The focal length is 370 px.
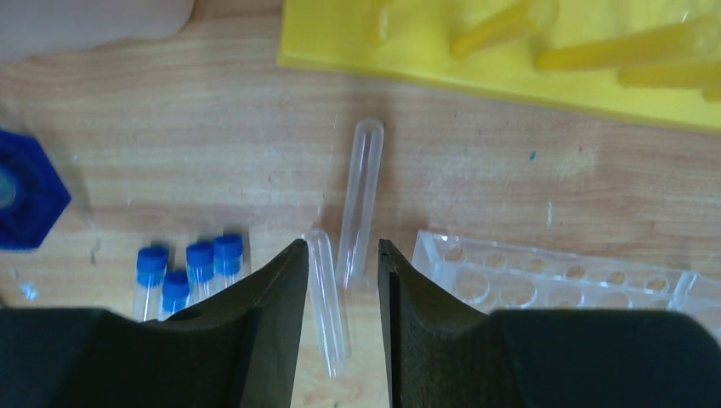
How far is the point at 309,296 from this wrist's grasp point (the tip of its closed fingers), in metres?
0.047

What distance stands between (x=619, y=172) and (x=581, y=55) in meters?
0.077

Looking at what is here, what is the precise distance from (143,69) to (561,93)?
170 mm

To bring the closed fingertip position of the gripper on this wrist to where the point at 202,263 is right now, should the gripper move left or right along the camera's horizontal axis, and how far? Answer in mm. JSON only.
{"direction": "left", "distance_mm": 65}

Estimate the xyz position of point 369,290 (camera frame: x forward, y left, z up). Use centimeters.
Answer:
(18.1, -0.6, -4.4)

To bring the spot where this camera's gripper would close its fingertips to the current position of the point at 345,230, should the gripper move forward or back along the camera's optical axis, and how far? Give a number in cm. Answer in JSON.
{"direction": "forward", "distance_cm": 2.3}

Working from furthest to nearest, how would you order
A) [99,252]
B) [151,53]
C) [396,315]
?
[99,252], [151,53], [396,315]

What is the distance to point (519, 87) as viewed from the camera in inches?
5.45

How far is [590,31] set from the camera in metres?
0.131

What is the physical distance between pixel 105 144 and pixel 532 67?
0.184m

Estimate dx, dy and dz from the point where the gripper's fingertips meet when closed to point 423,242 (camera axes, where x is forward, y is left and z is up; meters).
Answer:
(0.023, -0.037, 0.000)

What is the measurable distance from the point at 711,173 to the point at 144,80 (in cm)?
24.9

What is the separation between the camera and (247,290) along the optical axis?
3.62 inches

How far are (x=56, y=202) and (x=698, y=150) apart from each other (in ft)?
0.931

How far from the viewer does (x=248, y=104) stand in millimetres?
157

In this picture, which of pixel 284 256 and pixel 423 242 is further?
pixel 423 242

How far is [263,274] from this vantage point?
0.104 m

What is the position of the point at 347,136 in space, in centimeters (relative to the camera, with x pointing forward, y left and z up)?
(15.9, 0.4, 2.8)

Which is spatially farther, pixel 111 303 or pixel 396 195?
pixel 111 303

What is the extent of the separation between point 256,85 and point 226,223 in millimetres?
66

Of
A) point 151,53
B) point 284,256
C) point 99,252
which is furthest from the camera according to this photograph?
point 99,252

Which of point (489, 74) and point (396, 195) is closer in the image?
point (489, 74)

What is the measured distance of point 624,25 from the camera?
13.0 centimetres

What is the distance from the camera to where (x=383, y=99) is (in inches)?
6.07

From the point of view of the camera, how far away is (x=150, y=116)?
160 mm

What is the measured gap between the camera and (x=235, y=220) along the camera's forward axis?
17.3cm

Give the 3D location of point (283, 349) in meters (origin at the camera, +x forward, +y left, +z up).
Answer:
(0.099, 0.020, -0.040)
